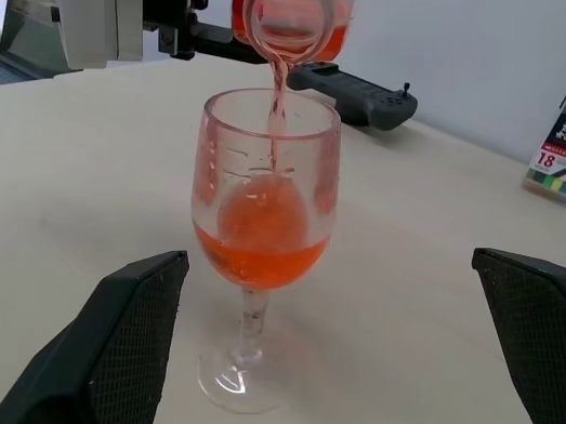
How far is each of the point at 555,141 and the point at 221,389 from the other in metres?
0.507

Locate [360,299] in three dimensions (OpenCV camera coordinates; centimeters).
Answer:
(6.3, 7.0, 33.9)

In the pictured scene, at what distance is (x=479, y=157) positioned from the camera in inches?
24.53

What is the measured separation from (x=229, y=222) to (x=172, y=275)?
103mm

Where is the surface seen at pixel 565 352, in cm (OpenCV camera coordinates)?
(4.7, 2.3, 6.9)

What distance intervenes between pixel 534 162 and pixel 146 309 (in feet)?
1.915

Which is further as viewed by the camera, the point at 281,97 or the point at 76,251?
the point at 76,251

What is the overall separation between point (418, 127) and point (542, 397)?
2.180 ft

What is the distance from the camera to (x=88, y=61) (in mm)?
160

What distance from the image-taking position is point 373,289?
35.1 centimetres

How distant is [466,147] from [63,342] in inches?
26.49

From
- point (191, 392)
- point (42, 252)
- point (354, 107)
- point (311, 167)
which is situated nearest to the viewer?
point (311, 167)

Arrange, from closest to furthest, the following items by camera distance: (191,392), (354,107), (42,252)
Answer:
1. (191,392)
2. (42,252)
3. (354,107)

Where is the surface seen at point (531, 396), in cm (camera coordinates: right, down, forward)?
(4.7, 3.5, 7.7)

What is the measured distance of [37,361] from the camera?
2.40 inches

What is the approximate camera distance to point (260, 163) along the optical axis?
18.2 cm

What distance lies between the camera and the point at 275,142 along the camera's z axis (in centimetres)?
17.5

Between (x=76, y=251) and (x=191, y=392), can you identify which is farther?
(x=76, y=251)

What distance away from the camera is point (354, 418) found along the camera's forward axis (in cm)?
25.1

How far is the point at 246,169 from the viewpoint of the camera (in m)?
0.184

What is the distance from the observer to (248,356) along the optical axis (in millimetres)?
281

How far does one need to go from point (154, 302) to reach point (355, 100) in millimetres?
582
